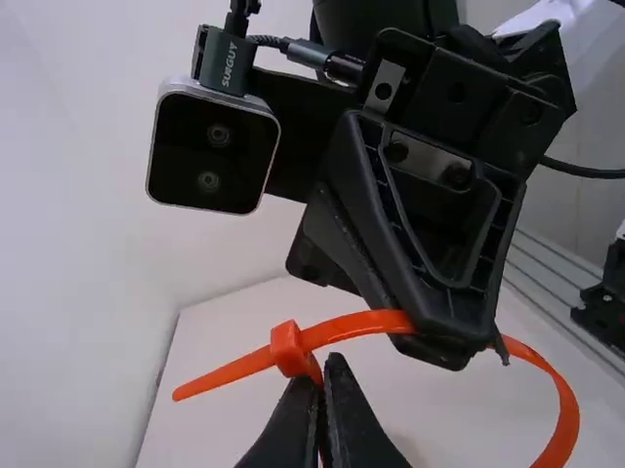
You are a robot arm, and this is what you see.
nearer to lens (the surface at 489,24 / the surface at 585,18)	the surface at 585,18
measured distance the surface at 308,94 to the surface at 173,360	76.7 centimeters
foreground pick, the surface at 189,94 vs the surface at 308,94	the surface at 189,94
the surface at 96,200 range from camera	75.9 centimeters
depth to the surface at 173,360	78.2 centimeters
